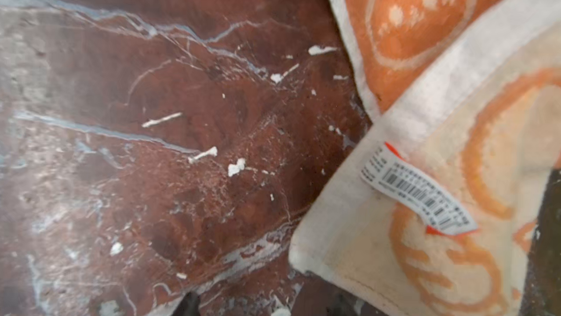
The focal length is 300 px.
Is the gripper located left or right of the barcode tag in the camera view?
left
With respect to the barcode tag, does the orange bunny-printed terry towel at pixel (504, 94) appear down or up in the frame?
up
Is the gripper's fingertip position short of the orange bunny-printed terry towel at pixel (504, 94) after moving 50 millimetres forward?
Nope
